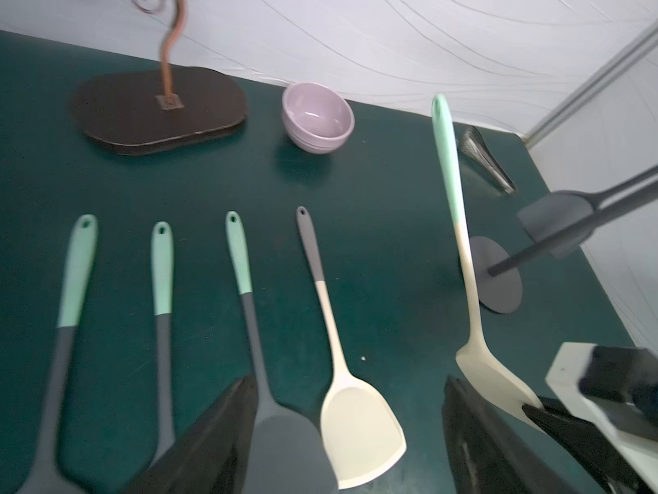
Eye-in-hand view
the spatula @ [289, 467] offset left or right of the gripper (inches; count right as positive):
-2.4
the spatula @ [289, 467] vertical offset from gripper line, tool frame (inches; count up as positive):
-8.9
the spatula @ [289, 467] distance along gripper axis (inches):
3.4
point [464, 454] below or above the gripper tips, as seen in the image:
below
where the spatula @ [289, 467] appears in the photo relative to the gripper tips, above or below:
below
